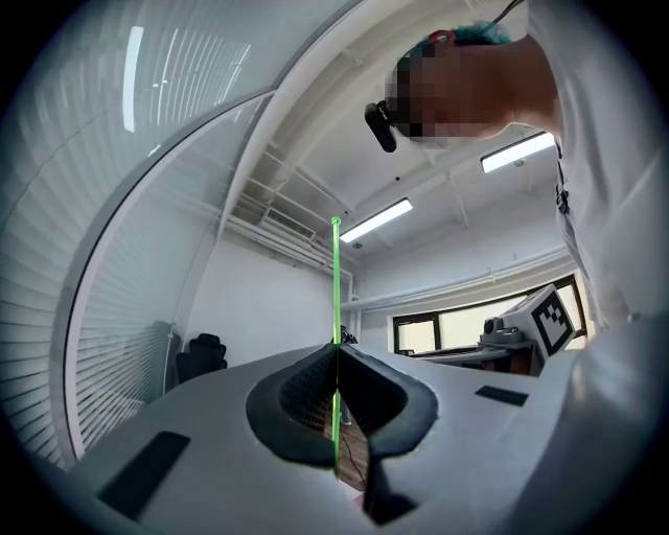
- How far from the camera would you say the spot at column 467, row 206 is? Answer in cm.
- 215.6 cm
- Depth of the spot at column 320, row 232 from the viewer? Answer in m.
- 3.294 m
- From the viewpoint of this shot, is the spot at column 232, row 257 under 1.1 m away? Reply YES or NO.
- NO
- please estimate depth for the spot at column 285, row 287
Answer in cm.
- 292.4 cm
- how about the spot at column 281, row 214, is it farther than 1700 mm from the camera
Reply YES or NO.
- YES
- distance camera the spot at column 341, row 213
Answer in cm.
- 281.5 cm
